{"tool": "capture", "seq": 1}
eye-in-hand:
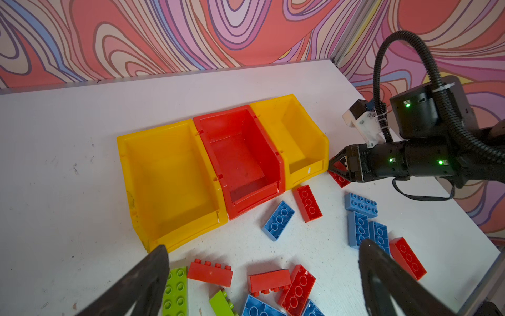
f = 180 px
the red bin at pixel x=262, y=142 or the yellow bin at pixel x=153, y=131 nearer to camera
It's the yellow bin.
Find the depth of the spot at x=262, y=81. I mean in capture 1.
Close to 21.8 inches.
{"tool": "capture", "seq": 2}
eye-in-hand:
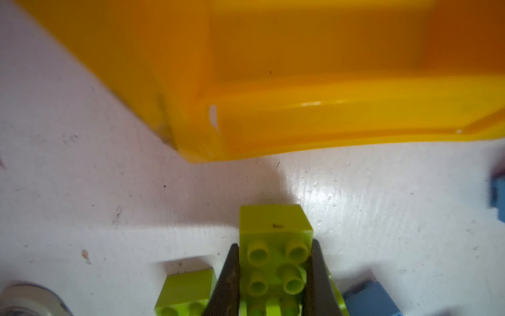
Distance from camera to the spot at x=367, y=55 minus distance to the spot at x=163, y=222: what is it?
About -1.0 inches.
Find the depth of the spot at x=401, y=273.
That's 5.2 inches.
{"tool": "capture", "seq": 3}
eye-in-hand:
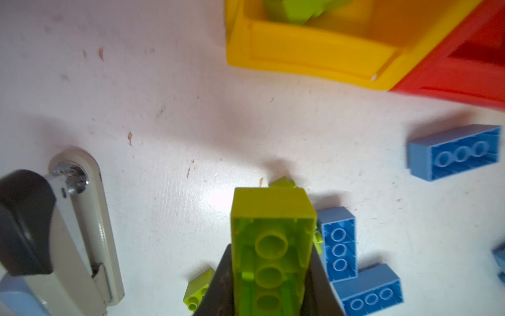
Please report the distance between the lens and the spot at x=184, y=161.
Roughly 6.4 inches.
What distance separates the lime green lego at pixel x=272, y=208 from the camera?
Depth: 2.7 inches.
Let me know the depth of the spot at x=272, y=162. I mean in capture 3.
It's roughly 6.6 inches from the lens.
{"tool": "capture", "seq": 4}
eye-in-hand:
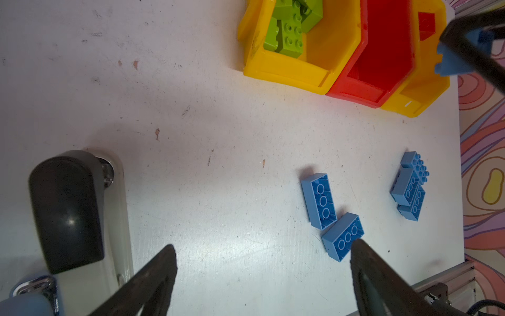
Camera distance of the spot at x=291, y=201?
Roughly 9.5 inches from the viewpoint.
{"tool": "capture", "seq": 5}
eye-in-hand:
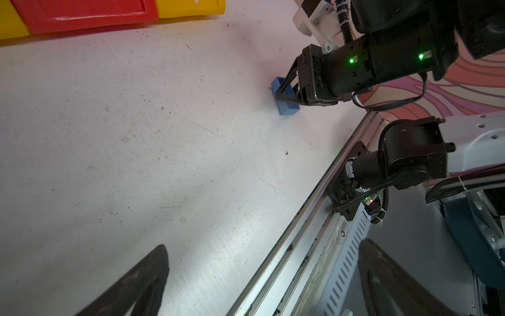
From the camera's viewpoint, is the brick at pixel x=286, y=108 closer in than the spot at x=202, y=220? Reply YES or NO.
NO
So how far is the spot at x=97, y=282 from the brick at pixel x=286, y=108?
Close to 12.1 inches.
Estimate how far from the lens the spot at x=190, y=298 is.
The depth is 6.9 inches.
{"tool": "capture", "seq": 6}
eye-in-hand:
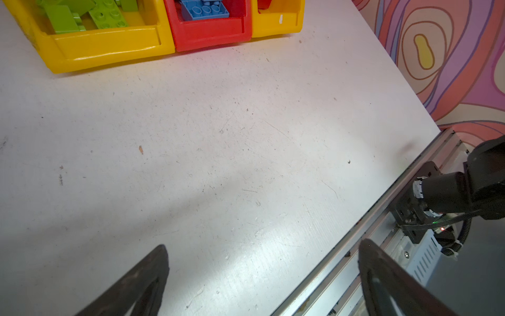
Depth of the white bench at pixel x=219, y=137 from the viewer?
The white bench at pixel x=219, y=137 sits about 9.3 inches away.
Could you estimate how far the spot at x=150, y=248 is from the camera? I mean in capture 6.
I'd estimate 6.8 inches.
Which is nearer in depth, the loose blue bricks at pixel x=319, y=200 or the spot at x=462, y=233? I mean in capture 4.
That's the loose blue bricks at pixel x=319, y=200.
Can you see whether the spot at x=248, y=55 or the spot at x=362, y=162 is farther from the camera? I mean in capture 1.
The spot at x=248, y=55 is more distant.
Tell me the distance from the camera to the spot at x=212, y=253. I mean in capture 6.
7.5 inches or so.
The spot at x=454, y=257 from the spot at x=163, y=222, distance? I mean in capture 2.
My estimate is 8.1 inches.
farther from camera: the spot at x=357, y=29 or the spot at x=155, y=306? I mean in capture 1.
the spot at x=357, y=29
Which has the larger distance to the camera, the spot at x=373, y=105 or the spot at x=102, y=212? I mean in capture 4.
The spot at x=373, y=105 is deeper.
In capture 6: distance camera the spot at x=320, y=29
Maybe 16.5 inches.
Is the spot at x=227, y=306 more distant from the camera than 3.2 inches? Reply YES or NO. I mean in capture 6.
YES
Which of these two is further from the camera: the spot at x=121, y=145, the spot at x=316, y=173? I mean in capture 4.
It's the spot at x=316, y=173.
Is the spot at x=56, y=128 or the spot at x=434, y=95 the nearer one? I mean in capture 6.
The spot at x=56, y=128 is closer.
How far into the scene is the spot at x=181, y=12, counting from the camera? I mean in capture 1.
Maybe 16.4 inches.
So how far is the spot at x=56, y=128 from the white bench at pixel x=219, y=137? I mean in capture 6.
My estimate is 6.3 inches.
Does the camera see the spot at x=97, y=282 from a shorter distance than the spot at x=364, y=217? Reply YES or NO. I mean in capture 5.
YES
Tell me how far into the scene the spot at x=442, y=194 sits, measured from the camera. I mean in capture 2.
I'd say 4.4 inches.
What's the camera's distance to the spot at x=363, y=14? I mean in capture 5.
The spot at x=363, y=14 sits about 6.7 inches away.
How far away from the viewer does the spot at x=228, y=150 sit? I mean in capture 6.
Roughly 9.2 inches.
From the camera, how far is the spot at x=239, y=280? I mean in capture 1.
I'd say 11.4 inches.
